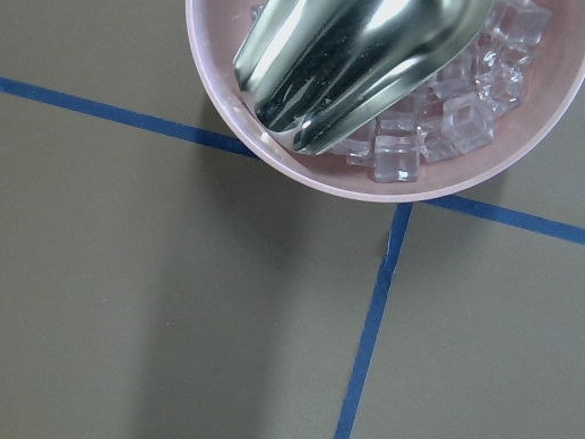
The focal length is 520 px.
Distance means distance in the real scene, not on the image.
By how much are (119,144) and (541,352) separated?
0.31 m

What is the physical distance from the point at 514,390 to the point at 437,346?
0.184ft

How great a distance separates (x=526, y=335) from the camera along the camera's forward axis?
13.32 inches

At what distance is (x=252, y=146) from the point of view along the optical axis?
9.99 inches

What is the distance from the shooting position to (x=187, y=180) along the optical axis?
0.35 metres

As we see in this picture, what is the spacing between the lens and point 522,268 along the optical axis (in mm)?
338

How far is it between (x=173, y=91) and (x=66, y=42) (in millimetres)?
84

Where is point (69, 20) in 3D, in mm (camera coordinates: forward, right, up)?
(360, -155, 138)

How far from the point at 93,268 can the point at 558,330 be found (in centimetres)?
31.0

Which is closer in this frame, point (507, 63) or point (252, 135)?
point (252, 135)

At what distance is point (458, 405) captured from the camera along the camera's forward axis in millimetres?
341

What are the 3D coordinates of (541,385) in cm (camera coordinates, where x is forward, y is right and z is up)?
(33.8, 16.0, -10.7)

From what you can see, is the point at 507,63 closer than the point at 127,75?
Yes

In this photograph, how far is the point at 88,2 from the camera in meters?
0.36

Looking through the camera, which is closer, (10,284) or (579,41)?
(579,41)

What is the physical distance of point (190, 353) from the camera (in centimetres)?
35.4

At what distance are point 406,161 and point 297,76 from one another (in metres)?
0.08

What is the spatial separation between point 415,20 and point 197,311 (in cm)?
22.5

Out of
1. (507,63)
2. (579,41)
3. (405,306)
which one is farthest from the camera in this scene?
(405,306)

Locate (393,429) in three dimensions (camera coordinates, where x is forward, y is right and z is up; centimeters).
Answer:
(34.4, 6.6, -13.7)

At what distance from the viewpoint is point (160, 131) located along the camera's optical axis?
35.5 centimetres

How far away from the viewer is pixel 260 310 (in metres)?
0.35

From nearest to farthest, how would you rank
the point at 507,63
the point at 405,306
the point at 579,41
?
the point at 579,41 < the point at 507,63 < the point at 405,306
